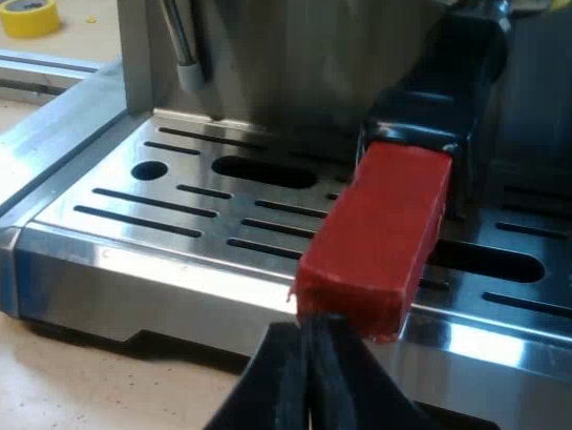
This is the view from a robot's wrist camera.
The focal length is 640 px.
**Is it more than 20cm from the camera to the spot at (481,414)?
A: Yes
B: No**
A

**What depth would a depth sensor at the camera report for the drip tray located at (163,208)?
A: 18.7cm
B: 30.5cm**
B

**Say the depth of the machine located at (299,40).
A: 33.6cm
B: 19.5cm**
A

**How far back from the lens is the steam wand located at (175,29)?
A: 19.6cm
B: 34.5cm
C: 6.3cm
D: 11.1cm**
B

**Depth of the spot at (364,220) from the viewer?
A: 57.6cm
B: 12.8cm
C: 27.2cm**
B

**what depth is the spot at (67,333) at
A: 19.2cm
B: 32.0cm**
B

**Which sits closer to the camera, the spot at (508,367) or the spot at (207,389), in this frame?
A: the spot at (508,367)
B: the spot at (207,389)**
A

